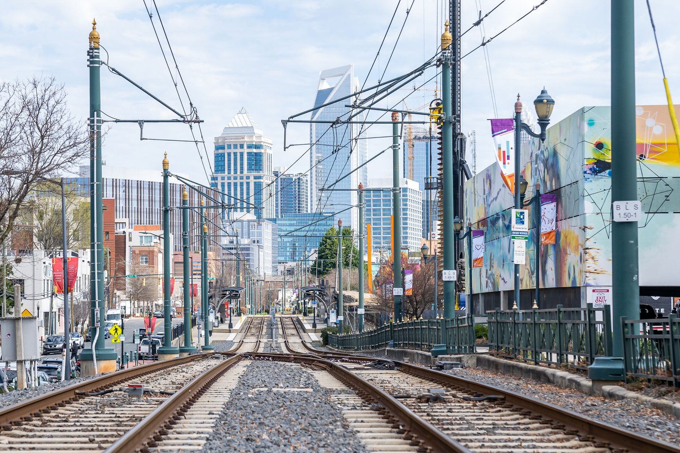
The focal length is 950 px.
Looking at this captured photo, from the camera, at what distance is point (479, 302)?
76.1m

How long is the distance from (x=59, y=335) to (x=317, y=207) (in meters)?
24.4

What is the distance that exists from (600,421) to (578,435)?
1.55 m

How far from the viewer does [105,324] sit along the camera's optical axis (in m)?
23.8

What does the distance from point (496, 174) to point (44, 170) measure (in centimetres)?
4334

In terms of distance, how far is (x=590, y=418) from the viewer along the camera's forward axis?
11.7 m

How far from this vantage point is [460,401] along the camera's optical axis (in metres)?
14.5

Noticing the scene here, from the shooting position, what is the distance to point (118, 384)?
760 inches

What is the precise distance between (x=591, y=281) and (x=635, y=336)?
3381 centimetres

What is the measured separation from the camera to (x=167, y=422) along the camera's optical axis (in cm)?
1161

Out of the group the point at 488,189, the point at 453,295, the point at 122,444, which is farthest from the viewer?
the point at 488,189

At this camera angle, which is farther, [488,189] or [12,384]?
[488,189]

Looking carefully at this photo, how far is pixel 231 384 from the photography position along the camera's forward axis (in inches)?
774

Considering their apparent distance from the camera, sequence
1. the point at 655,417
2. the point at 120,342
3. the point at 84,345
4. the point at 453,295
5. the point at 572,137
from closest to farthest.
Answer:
1. the point at 655,417
2. the point at 84,345
3. the point at 453,295
4. the point at 120,342
5. the point at 572,137

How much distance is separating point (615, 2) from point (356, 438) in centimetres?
912

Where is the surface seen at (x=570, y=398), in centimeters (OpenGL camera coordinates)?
(364, -273, -1533)

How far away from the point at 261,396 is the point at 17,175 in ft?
50.3

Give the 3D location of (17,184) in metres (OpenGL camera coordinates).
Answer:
(-9.89, 1.30, -28.56)

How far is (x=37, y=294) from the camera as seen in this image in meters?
65.7

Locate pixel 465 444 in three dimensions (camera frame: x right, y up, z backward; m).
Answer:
(1.26, -2.21, -9.67)

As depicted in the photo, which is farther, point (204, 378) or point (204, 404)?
point (204, 378)

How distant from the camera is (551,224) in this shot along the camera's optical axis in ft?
91.4
